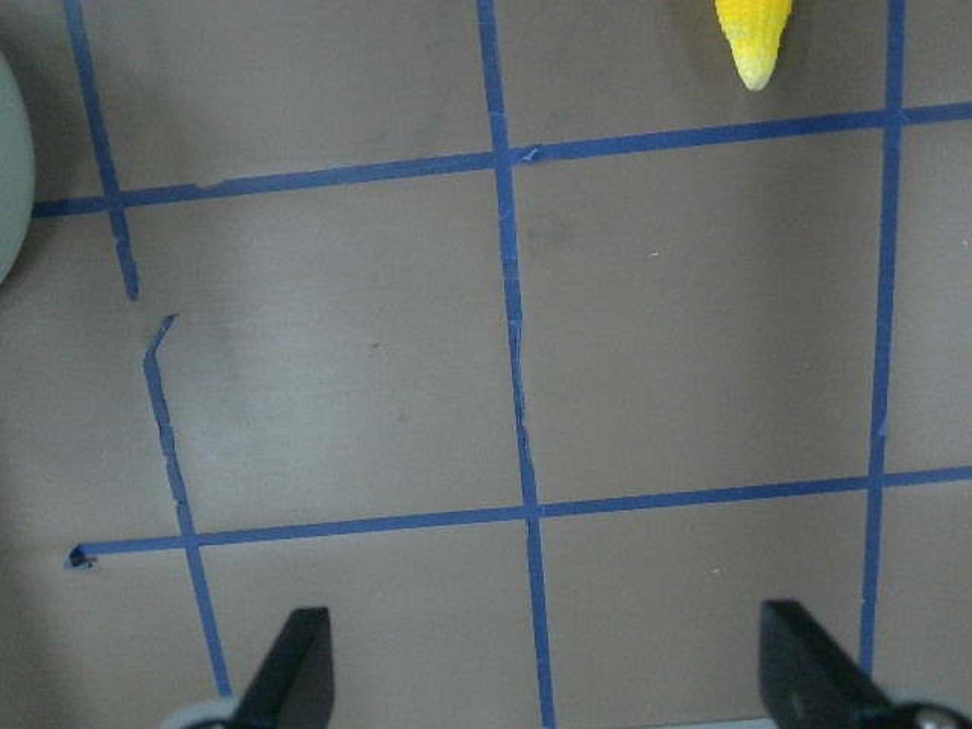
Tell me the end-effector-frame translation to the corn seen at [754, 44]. Right by 5.2 in; up by 8.3 in; forward by 10.0 in.
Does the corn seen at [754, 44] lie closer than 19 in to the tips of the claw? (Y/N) Y.
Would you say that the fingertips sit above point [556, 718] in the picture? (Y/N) Y.
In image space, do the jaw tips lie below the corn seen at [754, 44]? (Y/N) Y.
